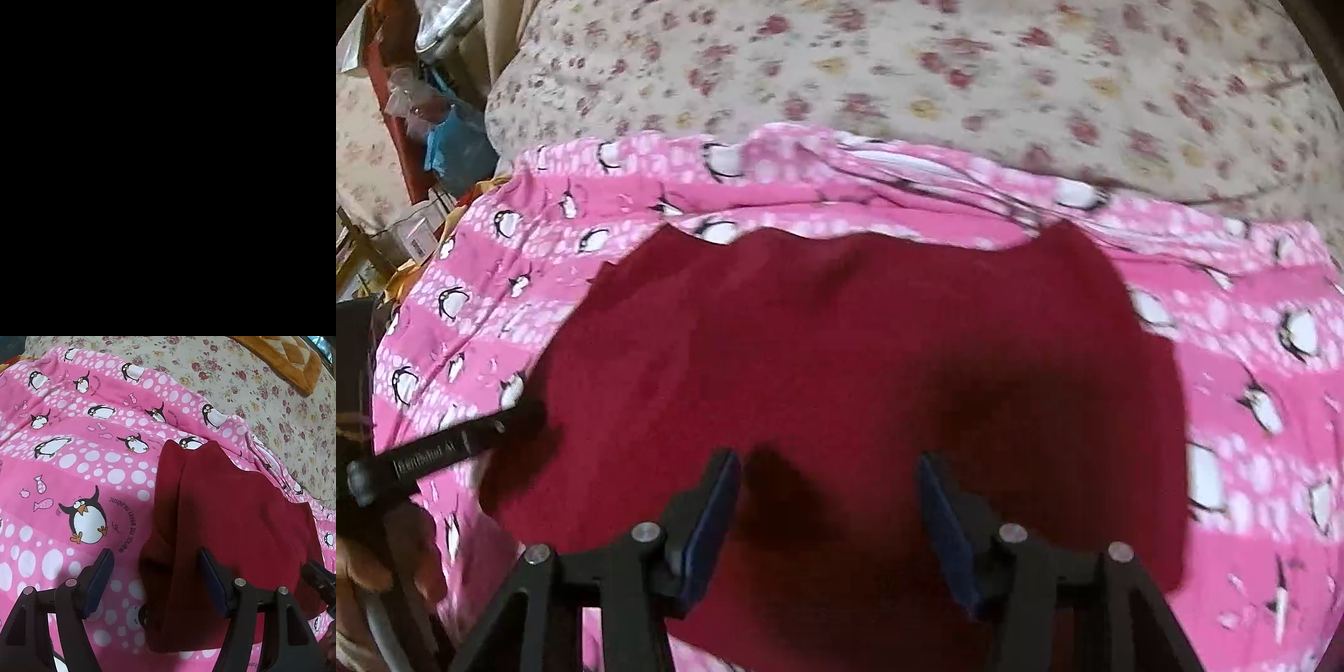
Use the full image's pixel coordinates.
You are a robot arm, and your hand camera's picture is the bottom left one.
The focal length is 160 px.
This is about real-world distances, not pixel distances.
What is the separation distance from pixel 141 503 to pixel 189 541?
0.067m

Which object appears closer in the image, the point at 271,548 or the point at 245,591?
the point at 245,591

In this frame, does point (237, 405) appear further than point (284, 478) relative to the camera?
No

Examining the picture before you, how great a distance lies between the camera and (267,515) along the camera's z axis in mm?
171

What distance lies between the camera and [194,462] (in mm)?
170

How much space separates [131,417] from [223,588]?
0.979ft

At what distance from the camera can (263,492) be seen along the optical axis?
0.192m

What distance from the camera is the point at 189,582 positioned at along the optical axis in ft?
0.321

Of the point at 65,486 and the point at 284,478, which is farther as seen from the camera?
the point at 284,478

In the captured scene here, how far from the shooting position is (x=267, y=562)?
0.133m

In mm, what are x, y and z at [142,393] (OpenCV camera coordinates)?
(-47, -220, 260)

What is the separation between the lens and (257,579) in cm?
11.9

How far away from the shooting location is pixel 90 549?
113mm

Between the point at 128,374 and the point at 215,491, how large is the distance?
0.951 feet

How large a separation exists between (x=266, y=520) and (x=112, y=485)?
0.180 metres

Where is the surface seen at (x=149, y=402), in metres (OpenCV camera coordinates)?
(-0.033, -0.203, 0.271)

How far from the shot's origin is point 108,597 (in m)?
0.097
